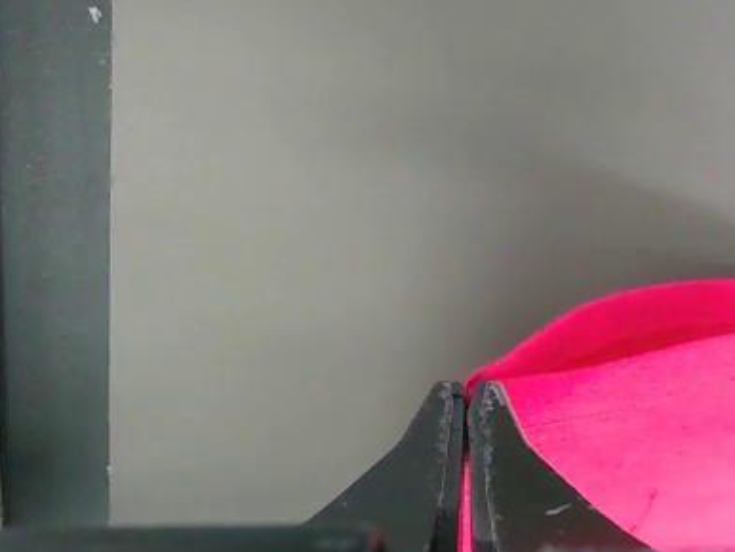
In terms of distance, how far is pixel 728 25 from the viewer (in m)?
0.207

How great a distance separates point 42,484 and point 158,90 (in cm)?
14.2

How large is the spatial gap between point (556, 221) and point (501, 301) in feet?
0.098

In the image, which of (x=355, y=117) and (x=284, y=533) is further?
(x=355, y=117)

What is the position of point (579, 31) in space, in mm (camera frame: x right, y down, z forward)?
(60, -69, 207)

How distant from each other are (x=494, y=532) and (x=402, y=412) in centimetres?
16.5

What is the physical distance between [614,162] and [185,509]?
17.4 cm

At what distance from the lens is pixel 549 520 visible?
0.256 ft

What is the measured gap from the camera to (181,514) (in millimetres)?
246

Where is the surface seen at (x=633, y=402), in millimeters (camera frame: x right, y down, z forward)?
(85, 40, 228)

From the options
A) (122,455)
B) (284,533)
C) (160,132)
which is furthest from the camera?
(122,455)

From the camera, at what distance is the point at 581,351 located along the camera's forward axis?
0.228 meters

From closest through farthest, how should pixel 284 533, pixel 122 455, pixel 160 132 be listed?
1. pixel 284 533
2. pixel 160 132
3. pixel 122 455

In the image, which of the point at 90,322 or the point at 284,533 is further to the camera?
the point at 90,322

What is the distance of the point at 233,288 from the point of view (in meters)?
0.225

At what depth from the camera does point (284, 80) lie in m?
0.209

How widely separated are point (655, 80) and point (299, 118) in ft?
0.340

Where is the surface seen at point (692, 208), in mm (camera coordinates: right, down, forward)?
(101, -21, 222)

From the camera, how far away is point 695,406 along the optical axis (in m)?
0.229

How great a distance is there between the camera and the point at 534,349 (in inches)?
9.09

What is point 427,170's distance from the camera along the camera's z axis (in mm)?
217

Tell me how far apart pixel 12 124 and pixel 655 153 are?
18.8cm

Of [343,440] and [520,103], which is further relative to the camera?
[343,440]
